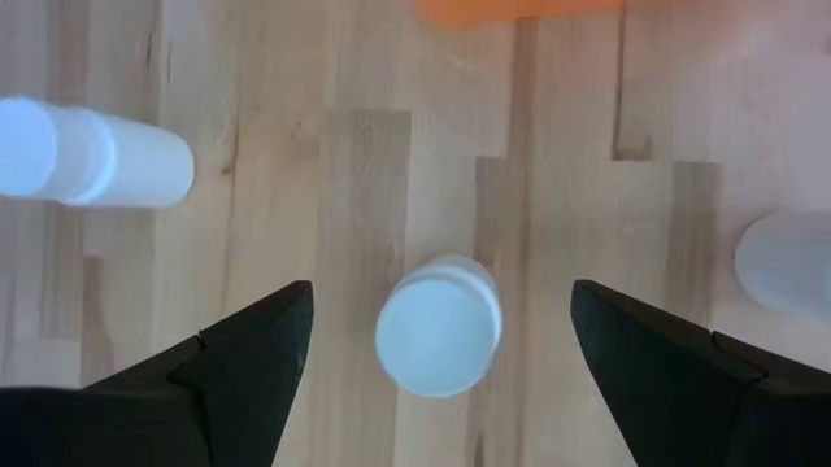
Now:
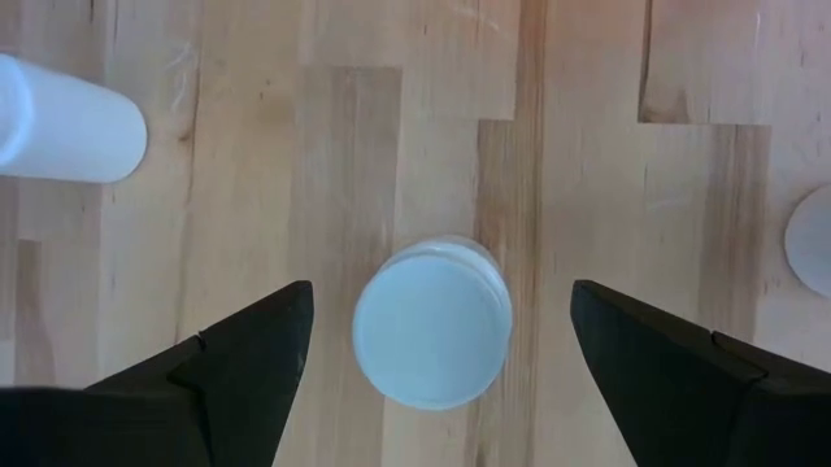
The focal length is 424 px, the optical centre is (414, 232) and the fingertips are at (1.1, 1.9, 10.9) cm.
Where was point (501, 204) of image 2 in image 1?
[497, 230]
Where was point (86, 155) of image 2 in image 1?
[149, 187]
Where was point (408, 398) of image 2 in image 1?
[420, 388]
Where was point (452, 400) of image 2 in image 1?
[453, 389]
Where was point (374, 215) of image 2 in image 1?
[388, 237]
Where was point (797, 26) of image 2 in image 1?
[743, 81]
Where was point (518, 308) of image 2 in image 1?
[510, 315]
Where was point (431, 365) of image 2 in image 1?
[437, 362]
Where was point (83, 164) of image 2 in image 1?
[142, 192]
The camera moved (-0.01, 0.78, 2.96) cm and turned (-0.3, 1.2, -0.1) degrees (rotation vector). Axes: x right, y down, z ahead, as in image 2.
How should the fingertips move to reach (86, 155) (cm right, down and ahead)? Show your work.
In image 1: (149, 187)
Lens distortion: small
With the camera's turn undone = (149, 187) rotated by (0.3, -1.2, 0.1) degrees = (136, 184)
Parallax in x = 136 - 86 = 50 px
Pixels from centre = 136 - 414 = -278 px
Depth = (focal length · move right - pixels from centre · move ahead) / parallax = (424 · (-0.01) - (-278) · 2.96) / 50 = (-4.24 - (-822.88)) / 50 = 818.64 / 50 = 16.4 cm
Right of the camera ≈ -12.9 cm
Down from the camera ≈ -3.0 cm
From the fingertips = (right, down, depth) - fingertips = (-12.9, -3.0, 16.4) - (1.1, 1.9, 10.9) = (-14.0, -4.9, 5.5) cm
Would the fingertips close on that exact spot? no
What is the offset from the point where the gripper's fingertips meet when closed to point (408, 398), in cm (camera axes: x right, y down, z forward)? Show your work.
In image 1: (420, 388)
Lens distortion: small
With the camera's turn undone = (420, 388) rotated by (0.3, -1.2, 0.1) degrees = (411, 385)
Parallax in y = 385 - 398 = -13 px
Pixels from centre = 385 - 232 = 153 px
Depth = (focal length · move down - pixels from centre · move ahead) / parallax = (424 · 0.78 - 153 · 2.96) / (-13) = (330.72 - 452.88) / (-13) = -122.16 / (-13) = 9.4 cm
Right of the camera = (x - centre x) · depth / focal length = (408 - 414) · 9.4 / 424 = -0.1 cm
Down from the camera = (y - centre y) · depth / focal length = (398 - 232) · 9.4 / 424 = 3.7 cm
From the fingertips = (right, down, depth) - fingertips = (-0.1, 3.7, 9.4) - (1.1, 1.9, 10.9) = (-1.2, 1.8, -1.5) cm
Would the fingertips close on that exact spot? maybe
